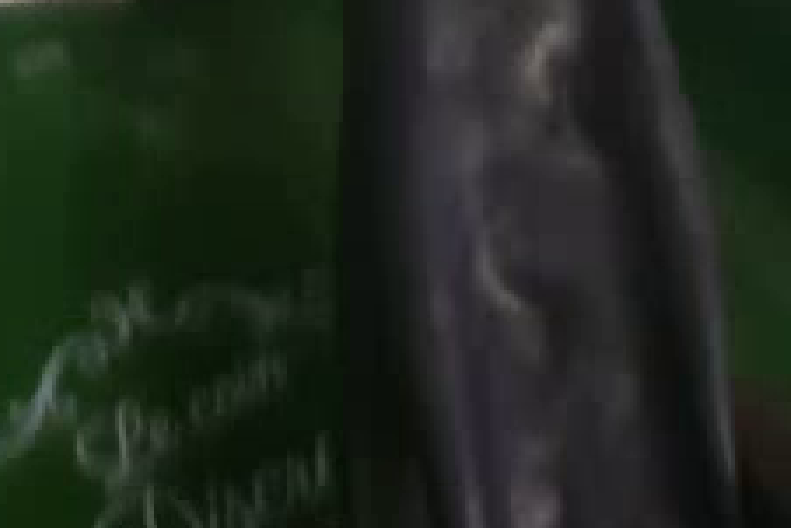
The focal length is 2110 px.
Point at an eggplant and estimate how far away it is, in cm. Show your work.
Position in the image: (530, 274)
Edges: (342, 177), (692, 126)
Size in pixels = sqrt((692 - 342)**2 + (177 - 126)**2) = 354 px
True size ~ 3.0 cm
Distance from the camera = focal length * true size / size in pixels = 2110 * 3.0 / 354 = 17.9 cm
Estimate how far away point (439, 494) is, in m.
0.164
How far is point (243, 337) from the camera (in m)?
0.254
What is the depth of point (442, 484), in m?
0.164
